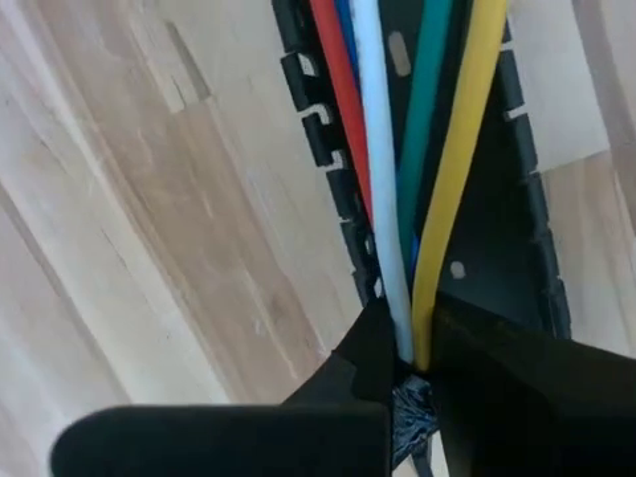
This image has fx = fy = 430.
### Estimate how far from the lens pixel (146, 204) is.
171 millimetres

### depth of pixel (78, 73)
160 millimetres

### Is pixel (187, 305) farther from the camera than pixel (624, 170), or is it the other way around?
pixel (187, 305)

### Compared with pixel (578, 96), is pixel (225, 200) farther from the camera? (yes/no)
yes

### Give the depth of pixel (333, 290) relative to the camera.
162 millimetres

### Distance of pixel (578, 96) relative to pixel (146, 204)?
153 millimetres

